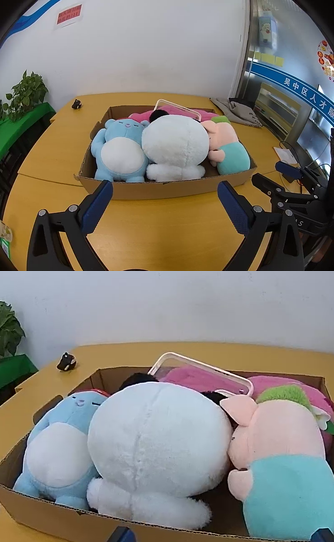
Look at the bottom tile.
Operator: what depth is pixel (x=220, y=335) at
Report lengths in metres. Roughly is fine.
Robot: 0.96 m.
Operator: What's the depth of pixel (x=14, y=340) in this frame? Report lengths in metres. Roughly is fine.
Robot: 1.18 m.
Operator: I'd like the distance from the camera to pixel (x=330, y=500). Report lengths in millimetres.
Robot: 201 mm.
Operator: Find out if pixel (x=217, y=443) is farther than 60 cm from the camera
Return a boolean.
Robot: False
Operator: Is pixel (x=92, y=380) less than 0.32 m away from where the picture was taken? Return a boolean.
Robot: False
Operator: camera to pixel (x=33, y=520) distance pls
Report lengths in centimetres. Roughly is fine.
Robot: 31 cm.
